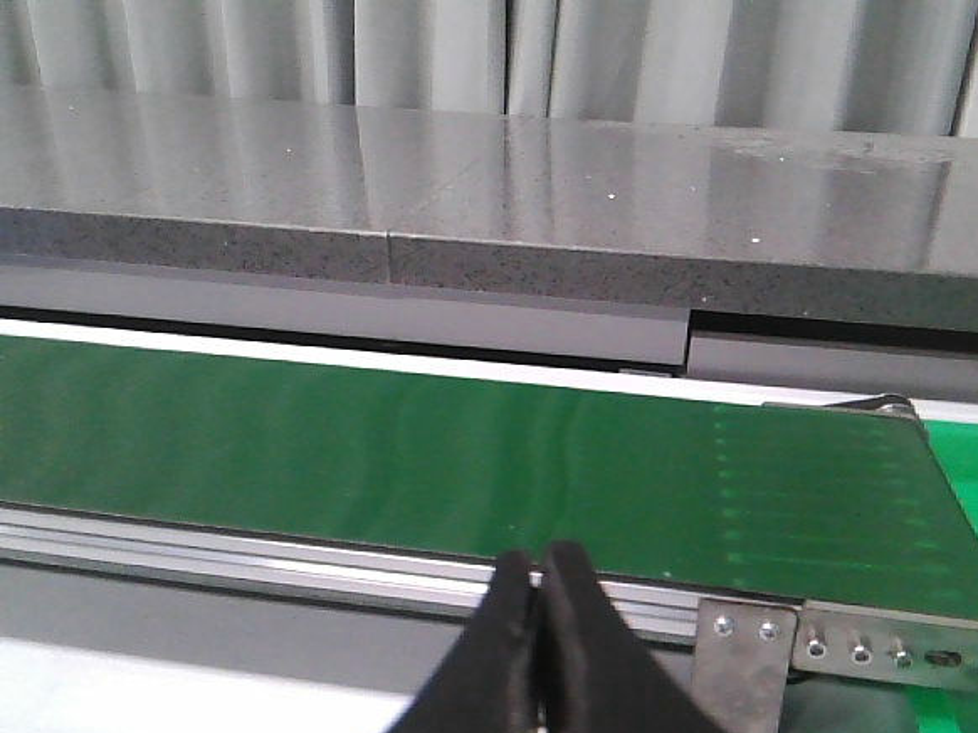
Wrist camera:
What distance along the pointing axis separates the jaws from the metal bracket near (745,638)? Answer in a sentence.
Projected onto the approach axis, the distance from the fingertips to the metal bracket near (745,638) comes to 14.7 centimeters.
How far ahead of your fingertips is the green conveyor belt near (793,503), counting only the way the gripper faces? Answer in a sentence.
The approach depth from the fingertips to the green conveyor belt near (793,503) is about 20.7 centimeters.
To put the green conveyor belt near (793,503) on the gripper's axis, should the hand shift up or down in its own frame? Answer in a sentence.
In the gripper frame, the vertical direction toward the green conveyor belt near (793,503) is down.
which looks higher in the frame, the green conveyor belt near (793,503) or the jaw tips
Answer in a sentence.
The green conveyor belt near (793,503) is higher in the frame.
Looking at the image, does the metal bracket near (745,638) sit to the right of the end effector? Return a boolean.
true
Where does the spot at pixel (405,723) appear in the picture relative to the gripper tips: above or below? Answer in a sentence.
In the picture, the spot at pixel (405,723) is below the gripper tips.
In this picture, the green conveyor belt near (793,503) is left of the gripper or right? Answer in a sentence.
The green conveyor belt near (793,503) lies to the gripper's right.
